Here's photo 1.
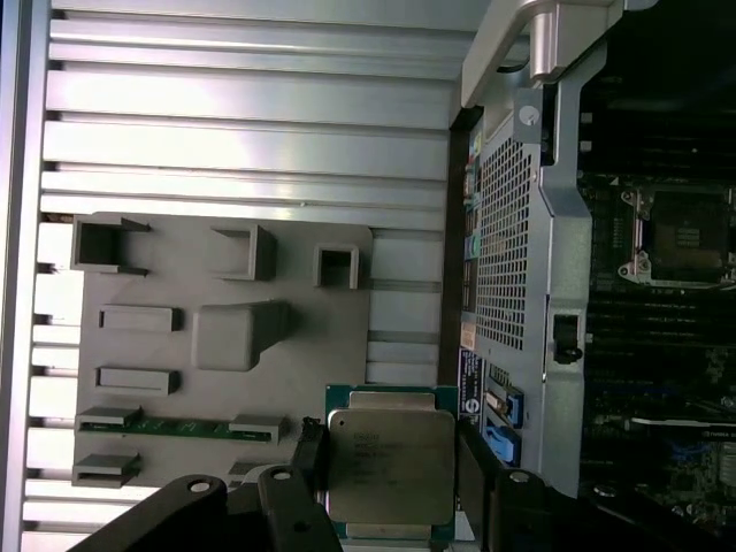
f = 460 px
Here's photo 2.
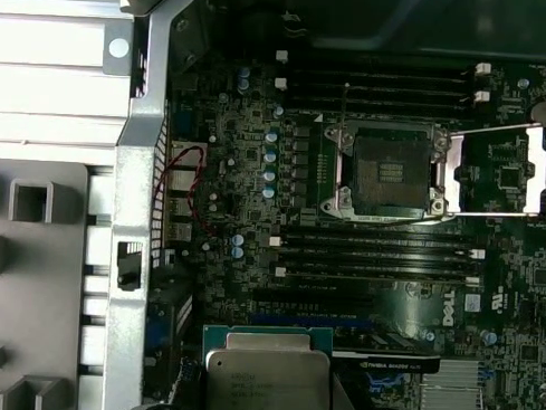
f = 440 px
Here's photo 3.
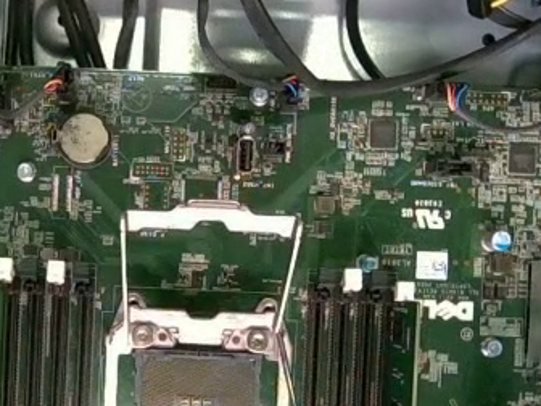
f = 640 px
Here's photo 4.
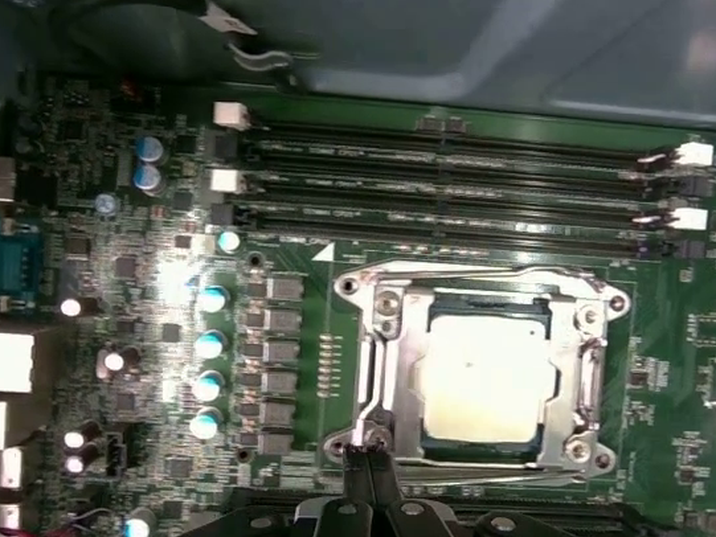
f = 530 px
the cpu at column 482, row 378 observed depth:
176 millimetres
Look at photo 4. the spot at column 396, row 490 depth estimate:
126 millimetres
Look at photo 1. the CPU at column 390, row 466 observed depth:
150 millimetres
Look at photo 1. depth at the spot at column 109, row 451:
343 millimetres
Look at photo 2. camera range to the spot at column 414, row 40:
332 millimetres
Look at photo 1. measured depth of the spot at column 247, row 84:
354 millimetres
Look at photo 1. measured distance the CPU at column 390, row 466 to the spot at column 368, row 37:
326 millimetres
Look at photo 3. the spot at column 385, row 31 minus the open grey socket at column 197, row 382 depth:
43 millimetres
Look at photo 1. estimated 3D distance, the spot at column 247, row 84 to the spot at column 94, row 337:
227 millimetres
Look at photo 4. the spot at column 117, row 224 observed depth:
175 millimetres
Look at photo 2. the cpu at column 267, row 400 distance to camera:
148 millimetres
